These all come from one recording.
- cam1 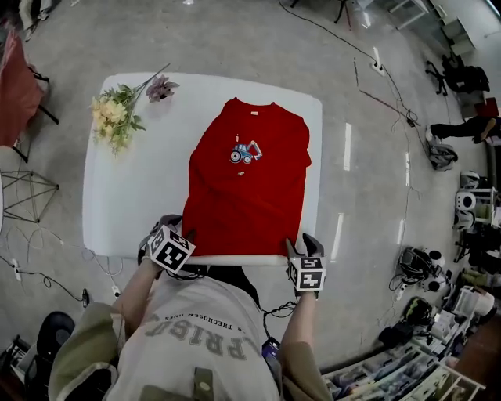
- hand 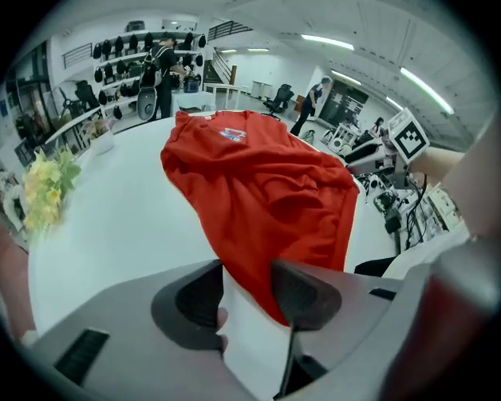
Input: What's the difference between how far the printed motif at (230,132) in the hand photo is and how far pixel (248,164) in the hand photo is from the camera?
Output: Roughly 0.3ft.
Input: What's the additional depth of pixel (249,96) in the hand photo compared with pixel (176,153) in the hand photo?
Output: Roughly 15.0ft.
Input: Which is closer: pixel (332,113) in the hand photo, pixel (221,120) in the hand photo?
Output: Pixel (221,120) in the hand photo.
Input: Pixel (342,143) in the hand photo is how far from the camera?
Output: Roughly 8.8ft.
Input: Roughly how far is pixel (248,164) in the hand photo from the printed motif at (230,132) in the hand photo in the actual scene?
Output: Roughly 0.5ft.
